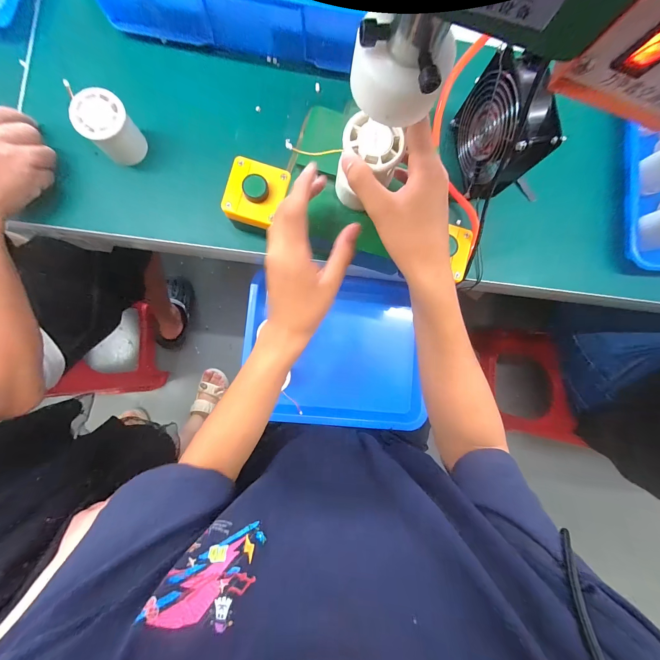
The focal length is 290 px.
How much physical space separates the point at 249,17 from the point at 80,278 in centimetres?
52.1

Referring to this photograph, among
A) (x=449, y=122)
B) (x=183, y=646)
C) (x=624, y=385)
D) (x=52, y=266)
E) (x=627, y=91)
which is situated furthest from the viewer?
(x=624, y=385)

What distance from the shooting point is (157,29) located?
374 millimetres

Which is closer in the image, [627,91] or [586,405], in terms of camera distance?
[627,91]

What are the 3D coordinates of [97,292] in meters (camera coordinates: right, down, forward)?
(-0.484, -0.079, 0.604)

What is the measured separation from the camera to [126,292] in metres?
0.71

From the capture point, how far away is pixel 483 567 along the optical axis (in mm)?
219

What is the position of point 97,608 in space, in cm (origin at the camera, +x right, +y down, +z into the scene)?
(-15.4, 18.4, 19.2)

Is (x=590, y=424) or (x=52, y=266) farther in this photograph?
(x=590, y=424)

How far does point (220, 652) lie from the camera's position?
18.1 centimetres

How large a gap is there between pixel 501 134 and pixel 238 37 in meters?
0.36

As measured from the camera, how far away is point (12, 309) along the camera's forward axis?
0.36 meters

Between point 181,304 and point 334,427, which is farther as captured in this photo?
point 181,304

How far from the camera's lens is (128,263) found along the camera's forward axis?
0.68 meters

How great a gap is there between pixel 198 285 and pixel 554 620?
109.4cm

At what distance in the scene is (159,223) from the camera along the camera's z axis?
0.63m

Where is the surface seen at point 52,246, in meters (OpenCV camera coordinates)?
(-0.478, -0.144, 0.500)

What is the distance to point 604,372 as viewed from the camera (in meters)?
0.60

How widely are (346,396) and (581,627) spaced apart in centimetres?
41.2

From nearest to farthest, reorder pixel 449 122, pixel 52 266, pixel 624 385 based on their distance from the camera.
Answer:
pixel 449 122, pixel 52 266, pixel 624 385

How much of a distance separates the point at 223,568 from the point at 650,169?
691mm

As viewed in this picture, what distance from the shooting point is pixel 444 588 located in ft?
0.71

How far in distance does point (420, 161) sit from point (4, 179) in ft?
1.45
